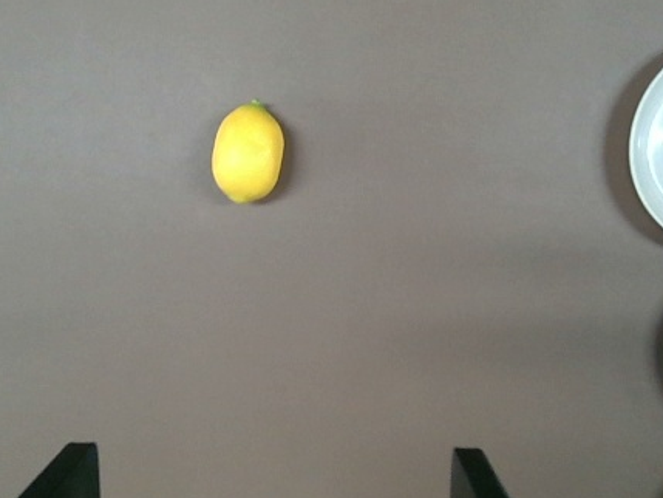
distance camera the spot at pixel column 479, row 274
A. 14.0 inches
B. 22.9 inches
B
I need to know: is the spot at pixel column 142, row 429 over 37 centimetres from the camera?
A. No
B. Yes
B
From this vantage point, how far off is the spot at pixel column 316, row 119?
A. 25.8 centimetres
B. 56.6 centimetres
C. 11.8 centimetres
B
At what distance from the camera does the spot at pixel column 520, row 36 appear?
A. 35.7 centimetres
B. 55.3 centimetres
B
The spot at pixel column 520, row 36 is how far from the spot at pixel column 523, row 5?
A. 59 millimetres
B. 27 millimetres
B
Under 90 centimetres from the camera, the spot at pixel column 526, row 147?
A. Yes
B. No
A
